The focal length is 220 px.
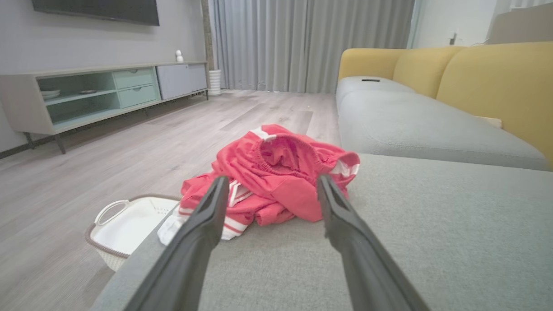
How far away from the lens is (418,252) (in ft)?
0.816

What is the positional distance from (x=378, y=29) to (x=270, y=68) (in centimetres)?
175.3

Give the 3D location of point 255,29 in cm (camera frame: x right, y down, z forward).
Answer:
(-34.0, -206.9, 364.7)

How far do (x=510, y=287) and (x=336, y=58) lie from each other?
3830mm

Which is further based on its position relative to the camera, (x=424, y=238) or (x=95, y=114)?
(x=95, y=114)

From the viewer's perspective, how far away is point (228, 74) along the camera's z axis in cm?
402.3

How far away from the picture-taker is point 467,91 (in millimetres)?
1191

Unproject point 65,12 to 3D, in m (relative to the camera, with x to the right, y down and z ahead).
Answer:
(-1.531, -1.045, 1.502)

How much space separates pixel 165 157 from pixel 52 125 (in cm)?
72.6

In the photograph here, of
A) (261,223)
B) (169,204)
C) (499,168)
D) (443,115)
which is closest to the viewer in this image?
(261,223)

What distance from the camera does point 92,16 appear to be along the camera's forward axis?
170.1 centimetres

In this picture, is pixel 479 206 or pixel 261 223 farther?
pixel 479 206

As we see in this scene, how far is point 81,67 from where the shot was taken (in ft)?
5.722

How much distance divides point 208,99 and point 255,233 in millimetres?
3182

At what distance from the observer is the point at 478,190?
35.7 cm

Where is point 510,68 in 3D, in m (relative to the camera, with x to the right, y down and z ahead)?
(0.985, -0.369, 0.901)

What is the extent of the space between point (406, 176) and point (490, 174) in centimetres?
17.7

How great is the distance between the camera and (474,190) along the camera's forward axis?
357 mm

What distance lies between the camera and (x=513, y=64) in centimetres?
88.8

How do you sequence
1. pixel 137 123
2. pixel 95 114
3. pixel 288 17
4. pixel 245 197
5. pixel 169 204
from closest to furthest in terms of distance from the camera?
pixel 245 197, pixel 169 204, pixel 95 114, pixel 137 123, pixel 288 17

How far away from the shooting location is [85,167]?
4.039 feet

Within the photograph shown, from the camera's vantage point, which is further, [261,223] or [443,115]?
[443,115]

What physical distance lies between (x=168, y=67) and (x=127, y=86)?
0.542 m
